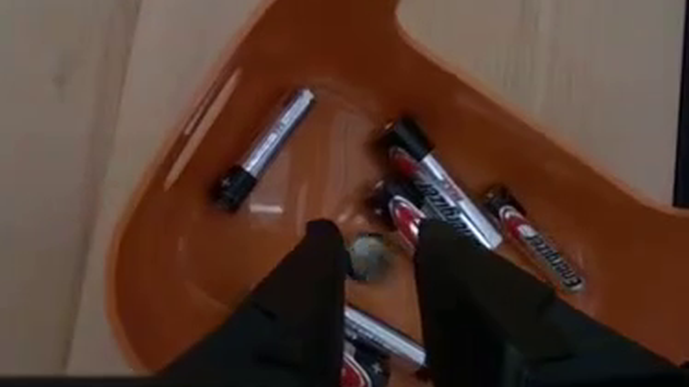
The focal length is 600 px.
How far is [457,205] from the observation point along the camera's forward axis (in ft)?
0.605

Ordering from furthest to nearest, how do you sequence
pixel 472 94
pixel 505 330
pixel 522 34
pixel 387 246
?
pixel 522 34, pixel 387 246, pixel 472 94, pixel 505 330

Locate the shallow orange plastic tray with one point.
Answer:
(181, 185)

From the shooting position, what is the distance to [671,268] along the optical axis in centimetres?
17.9

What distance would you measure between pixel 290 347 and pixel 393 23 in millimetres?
105

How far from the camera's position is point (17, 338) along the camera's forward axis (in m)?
0.164

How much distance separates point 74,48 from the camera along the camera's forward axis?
0.553ft

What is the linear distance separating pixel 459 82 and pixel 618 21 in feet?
0.319

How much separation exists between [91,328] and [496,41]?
0.159 meters

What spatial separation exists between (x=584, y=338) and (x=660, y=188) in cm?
18.2

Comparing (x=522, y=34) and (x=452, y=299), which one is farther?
(x=522, y=34)

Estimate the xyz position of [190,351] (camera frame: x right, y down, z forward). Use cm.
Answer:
(-1.7, 1.7, 6.4)

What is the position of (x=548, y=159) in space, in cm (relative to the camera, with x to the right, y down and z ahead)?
(5.9, -1.0, 17.6)

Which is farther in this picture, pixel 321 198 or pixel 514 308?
pixel 321 198

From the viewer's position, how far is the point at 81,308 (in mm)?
168

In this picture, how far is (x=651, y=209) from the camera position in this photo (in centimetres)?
17.3

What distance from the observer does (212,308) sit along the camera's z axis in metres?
0.171

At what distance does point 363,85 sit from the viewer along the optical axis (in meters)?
0.181
